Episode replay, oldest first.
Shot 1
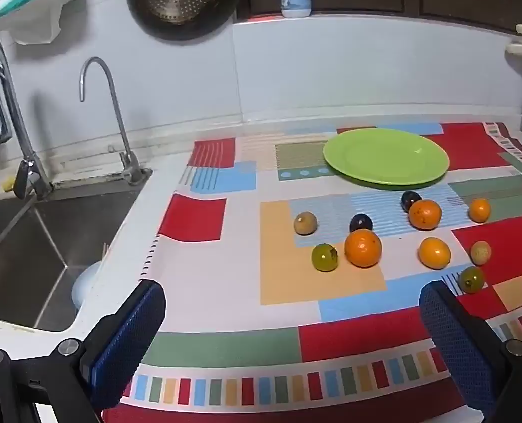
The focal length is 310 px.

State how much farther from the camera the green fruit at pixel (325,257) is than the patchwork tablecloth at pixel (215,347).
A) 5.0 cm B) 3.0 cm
A)
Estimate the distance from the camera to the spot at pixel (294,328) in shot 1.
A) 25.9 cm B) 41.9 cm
A)
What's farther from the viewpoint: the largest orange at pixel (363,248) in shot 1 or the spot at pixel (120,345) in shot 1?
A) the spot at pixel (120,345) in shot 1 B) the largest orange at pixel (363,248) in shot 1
B)
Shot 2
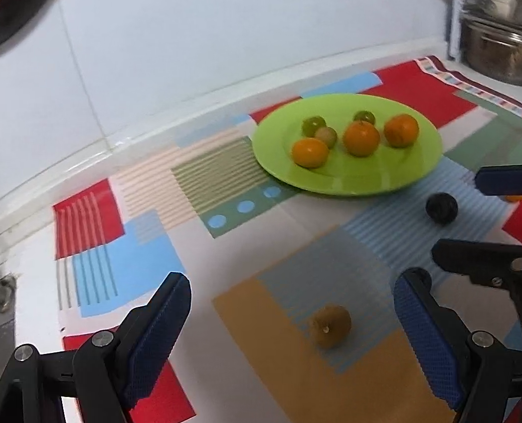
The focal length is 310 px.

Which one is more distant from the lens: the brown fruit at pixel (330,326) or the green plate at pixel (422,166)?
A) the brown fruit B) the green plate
B)
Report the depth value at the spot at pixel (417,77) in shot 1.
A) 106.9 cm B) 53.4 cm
B)
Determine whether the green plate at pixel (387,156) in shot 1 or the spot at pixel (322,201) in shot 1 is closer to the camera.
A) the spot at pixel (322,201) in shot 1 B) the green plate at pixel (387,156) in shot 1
A)
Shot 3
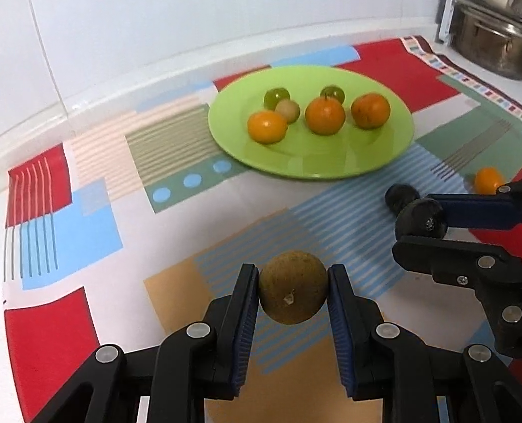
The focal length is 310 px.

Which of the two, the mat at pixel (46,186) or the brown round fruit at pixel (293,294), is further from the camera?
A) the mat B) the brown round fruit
A)
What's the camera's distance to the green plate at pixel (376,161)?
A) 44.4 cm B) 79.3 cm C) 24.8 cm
C)
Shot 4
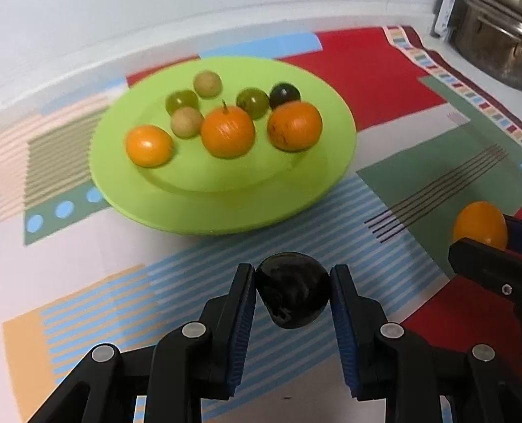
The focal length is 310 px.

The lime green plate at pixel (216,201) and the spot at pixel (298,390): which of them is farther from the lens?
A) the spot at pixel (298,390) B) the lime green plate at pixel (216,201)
B)
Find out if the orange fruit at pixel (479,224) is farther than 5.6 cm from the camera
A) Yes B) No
A)
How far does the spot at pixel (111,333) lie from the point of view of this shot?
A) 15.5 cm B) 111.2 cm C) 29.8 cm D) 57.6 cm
A)
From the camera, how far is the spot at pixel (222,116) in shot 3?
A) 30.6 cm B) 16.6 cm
A)
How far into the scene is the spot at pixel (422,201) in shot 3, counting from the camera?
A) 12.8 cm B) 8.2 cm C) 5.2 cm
A)
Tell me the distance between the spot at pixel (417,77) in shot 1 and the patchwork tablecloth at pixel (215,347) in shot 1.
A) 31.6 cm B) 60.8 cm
B)
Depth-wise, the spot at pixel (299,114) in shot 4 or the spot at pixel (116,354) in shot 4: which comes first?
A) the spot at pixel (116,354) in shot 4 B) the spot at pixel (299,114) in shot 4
A)
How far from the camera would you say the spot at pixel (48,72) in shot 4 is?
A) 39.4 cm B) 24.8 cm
B)
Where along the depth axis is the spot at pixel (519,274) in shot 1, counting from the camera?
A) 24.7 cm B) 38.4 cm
A)
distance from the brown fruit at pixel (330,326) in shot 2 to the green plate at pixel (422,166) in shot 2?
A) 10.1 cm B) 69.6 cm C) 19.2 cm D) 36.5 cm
C)
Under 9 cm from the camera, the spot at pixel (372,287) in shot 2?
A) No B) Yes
A)
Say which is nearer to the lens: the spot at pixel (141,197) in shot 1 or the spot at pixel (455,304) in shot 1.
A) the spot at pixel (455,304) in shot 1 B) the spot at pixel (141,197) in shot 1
A)
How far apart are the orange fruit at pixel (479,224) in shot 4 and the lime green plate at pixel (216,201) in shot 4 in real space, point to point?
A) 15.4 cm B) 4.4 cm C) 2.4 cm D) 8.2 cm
A)
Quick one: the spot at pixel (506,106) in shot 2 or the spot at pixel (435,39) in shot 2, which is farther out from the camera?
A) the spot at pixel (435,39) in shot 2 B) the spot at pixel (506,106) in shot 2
A)
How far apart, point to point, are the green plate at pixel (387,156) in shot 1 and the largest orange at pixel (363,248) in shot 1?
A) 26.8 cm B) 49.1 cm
A)
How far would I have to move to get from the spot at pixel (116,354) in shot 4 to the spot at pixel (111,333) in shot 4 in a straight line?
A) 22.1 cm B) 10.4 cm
B)
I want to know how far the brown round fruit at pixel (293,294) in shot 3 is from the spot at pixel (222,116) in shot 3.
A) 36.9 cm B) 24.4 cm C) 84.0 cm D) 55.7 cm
B)
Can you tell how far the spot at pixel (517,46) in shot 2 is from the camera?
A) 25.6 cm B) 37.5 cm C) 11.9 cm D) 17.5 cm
B)
